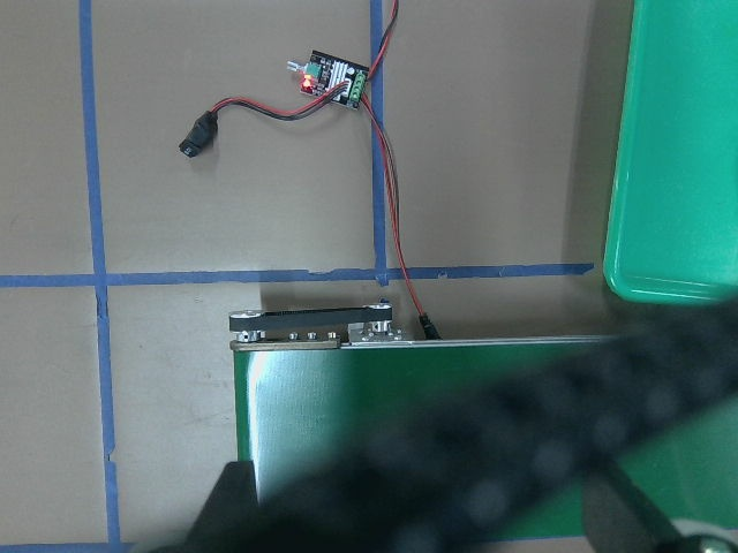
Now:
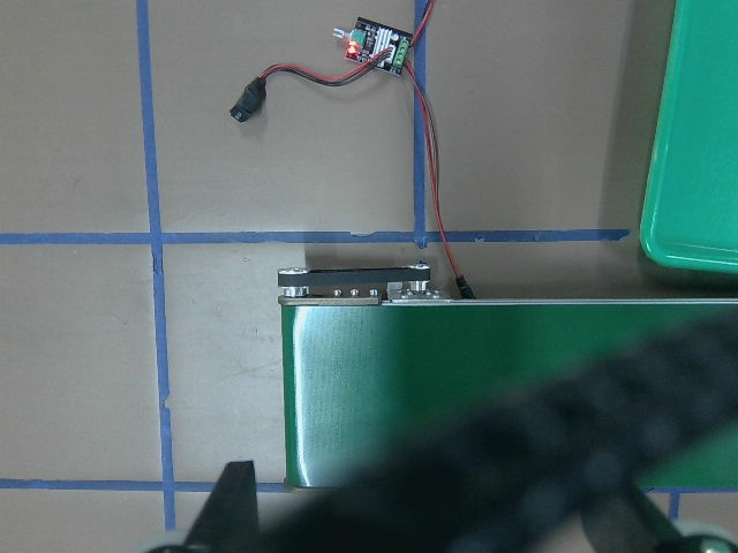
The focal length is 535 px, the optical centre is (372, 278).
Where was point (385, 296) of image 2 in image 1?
[345, 338]
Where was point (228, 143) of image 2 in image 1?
[178, 179]
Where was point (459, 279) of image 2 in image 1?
[423, 317]
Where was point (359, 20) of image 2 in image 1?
[313, 53]
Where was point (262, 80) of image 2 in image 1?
[213, 114]
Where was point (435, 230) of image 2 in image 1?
[396, 267]
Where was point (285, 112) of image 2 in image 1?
[238, 146]
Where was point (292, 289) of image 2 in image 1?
[245, 334]
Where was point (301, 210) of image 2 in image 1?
[256, 248]
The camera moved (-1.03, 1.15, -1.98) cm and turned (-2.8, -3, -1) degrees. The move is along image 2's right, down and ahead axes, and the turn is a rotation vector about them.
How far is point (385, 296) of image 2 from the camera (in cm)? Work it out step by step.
Same point in image 1: (345, 338)
Lens distortion: small
With the camera's turn undone = (345, 338) rotated by (2.8, 3, 1) degrees = (372, 311)
Shift in y = 311 - 296 = 15 px
Pixels from centre = 311 - 278 = 33 px
Depth = (focal length * move down - pixels from centre * move ahead) / shift = (535 * 1.15 - 33 * (-1.98)) / 15 = (615.25 - (-65.34)) / 15 = 680.59 / 15 = 45.4 cm
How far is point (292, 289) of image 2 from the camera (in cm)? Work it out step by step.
Same point in image 1: (245, 334)
Lens distortion: small
With the camera's turn undone = (245, 334) rotated by (2.8, 3, 1) degrees = (274, 305)
Shift in x = 274 - 292 = -18 px
Pixels from centre = 274 - 372 = -98 px
Depth = (focal length * move right - pixels from centre * move ahead) / shift = (535 * (-1.03) - (-98) * (-1.98)) / (-18) = (-551.05 - 194.04) / (-18) = -745.09 / (-18) = 41.4 cm
